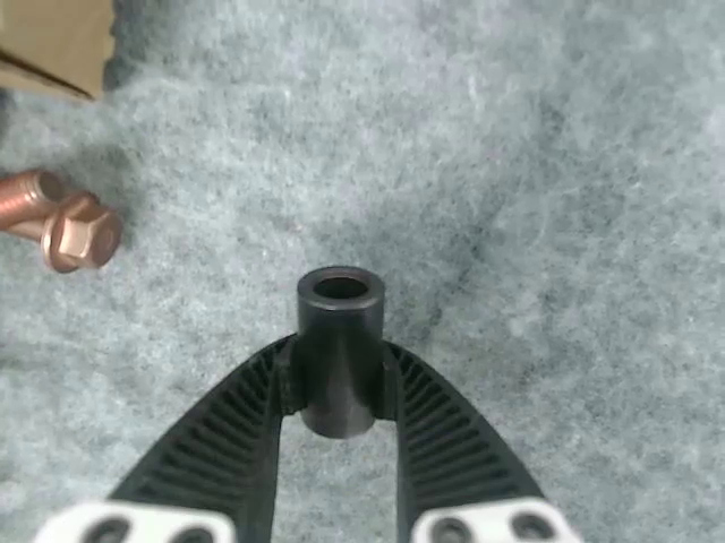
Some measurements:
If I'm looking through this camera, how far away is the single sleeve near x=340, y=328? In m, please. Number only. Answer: 0.106
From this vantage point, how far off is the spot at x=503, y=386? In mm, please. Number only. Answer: 140
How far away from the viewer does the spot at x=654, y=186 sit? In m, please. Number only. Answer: 0.136
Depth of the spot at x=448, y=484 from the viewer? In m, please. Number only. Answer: 0.084
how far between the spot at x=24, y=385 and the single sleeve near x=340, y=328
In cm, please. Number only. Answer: 9.1
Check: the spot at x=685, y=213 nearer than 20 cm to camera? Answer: Yes
